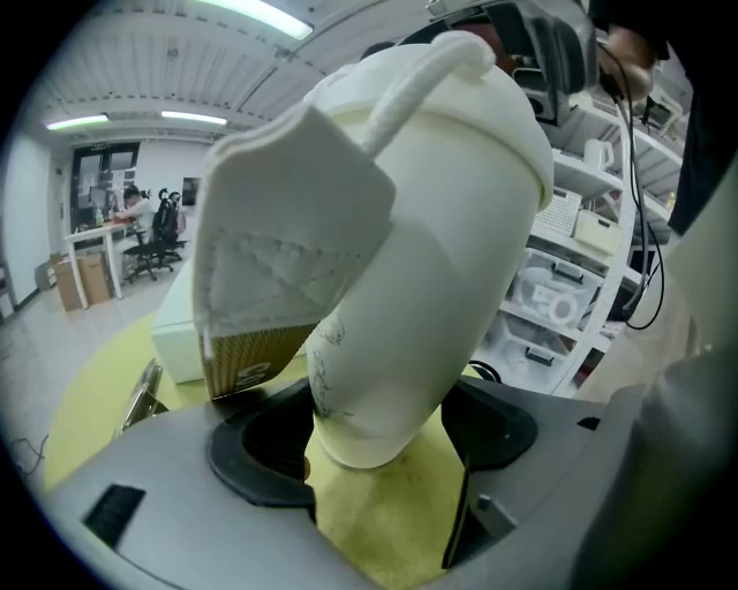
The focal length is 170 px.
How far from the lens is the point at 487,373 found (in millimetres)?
898

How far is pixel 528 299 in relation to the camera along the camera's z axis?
0.731 meters

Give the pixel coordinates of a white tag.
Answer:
[288,266]

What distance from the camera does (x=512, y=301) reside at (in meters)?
0.805

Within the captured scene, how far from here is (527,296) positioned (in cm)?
73.5

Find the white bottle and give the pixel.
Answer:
[438, 229]
